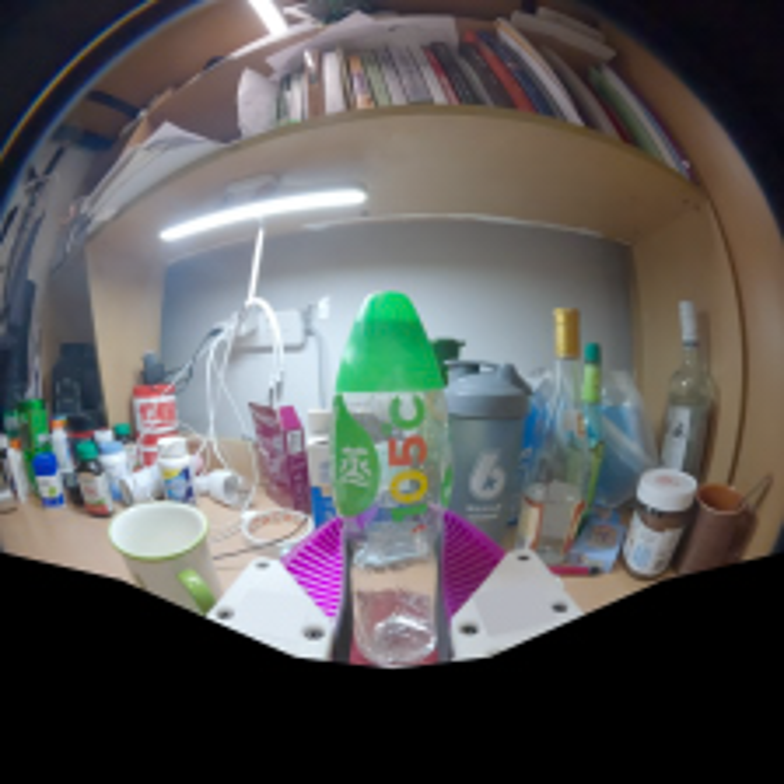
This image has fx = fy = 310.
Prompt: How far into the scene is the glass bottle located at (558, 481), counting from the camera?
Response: 26.5 centimeters

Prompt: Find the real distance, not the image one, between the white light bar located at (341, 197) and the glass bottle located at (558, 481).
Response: 38.3 centimeters

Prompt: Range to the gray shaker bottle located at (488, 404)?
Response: 26.9 centimeters

